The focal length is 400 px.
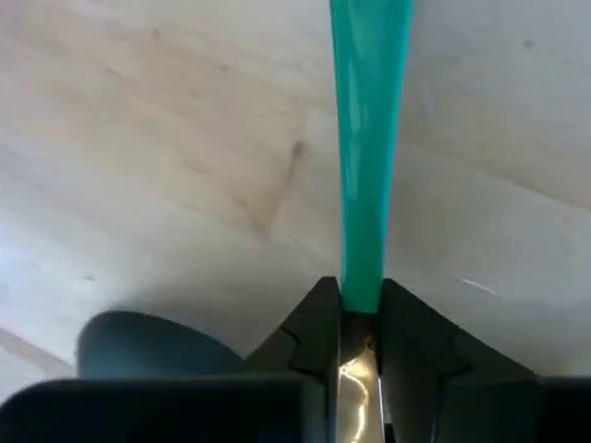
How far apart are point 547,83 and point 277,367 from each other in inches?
3.51

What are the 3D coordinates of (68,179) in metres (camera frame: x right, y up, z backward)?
(-0.080, 0.015, -0.145)

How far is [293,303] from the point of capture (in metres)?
0.130

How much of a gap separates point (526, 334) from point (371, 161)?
0.232 ft

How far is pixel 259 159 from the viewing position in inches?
4.73

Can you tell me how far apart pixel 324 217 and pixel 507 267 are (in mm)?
53

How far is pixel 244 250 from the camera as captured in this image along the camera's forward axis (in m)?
0.130

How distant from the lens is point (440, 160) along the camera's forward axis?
10.4 cm

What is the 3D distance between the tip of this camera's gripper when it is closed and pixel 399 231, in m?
0.021

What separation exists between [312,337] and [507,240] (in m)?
0.065

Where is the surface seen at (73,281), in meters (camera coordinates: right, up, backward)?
(-0.085, -0.023, -0.158)

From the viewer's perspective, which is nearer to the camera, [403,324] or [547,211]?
[403,324]

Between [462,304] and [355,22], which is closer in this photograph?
[355,22]

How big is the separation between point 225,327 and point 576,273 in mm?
109

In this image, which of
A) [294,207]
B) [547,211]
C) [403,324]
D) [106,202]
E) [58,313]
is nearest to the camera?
[403,324]

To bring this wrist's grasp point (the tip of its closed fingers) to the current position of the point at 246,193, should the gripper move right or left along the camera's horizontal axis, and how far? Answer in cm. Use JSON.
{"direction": "left", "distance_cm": 3.2}

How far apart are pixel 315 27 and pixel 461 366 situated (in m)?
0.089

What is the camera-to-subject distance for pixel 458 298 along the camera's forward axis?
0.367 feet

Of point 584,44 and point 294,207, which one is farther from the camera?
point 294,207

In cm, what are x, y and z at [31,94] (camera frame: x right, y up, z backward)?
(-8.9, 4.3, -14.0)

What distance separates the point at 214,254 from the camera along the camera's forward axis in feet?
0.440

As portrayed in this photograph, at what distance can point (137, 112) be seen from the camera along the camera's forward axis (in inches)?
5.07

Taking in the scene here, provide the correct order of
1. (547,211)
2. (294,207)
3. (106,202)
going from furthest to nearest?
(106,202)
(294,207)
(547,211)

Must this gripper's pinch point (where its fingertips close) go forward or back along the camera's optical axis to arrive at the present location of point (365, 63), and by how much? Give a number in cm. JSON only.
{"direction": "back", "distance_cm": 2.7}

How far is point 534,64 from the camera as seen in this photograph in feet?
0.298

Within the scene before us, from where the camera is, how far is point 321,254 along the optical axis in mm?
122

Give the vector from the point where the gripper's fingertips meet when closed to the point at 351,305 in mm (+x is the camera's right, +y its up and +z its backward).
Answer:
(-4, 0, 16)
